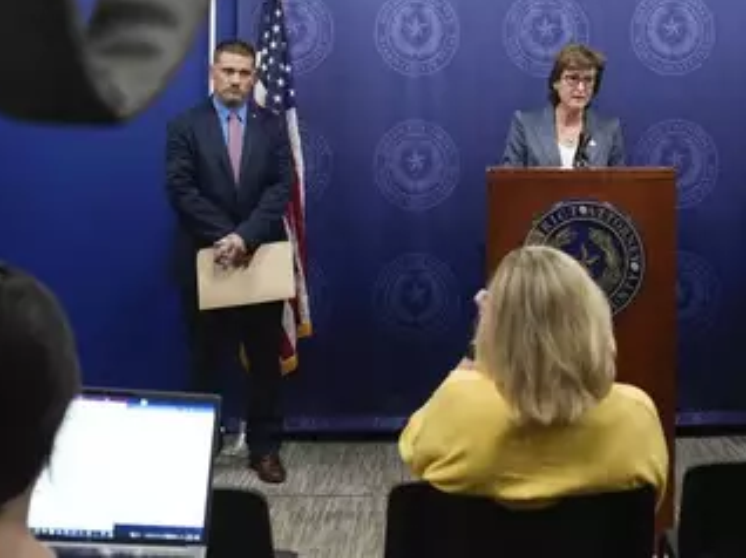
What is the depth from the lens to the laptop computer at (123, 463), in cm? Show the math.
Edges: (34, 484), (211, 482)
Real size across the view ≈ 25.6 cm
Size in the image = √((211 − 34)² + (484 − 482)²) = 177 px
Focal length ≈ 1220 px
Depth = focal length × real size / size in the image = 1220 × 25.6 / 177 = 176.5 cm
